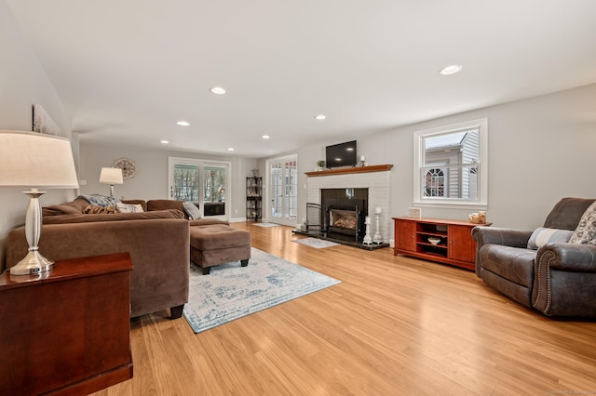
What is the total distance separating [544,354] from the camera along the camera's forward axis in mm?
1571

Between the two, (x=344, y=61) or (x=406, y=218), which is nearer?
(x=344, y=61)

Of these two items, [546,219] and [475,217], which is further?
[475,217]

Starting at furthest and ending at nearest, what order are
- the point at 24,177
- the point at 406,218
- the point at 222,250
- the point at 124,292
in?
the point at 406,218, the point at 222,250, the point at 124,292, the point at 24,177

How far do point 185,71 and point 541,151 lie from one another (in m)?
4.16

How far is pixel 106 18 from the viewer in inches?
66.1

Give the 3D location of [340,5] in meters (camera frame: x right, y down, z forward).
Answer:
(0.26, -1.20, 1.55)

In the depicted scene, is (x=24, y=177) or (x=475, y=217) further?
(x=475, y=217)

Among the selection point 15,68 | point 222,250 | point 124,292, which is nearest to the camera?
point 124,292

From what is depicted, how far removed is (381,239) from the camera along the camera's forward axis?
466cm

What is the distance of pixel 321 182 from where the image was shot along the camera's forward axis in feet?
19.0

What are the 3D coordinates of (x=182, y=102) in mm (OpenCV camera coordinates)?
(-1520, -1252, 3275)

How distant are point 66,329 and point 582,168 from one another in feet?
15.3

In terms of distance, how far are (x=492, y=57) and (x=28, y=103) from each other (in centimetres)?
378

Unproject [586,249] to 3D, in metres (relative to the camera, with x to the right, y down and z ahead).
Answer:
(2.23, 0.40, 1.93)

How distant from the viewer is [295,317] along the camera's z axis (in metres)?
2.03

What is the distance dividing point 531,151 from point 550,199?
0.62 metres

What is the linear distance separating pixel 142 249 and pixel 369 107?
3.11m

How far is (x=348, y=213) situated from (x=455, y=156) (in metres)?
2.23

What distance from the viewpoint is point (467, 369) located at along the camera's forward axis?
1.44m

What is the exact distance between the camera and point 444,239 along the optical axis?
3.75m

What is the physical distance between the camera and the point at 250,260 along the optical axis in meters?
3.64

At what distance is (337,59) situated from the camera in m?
2.19
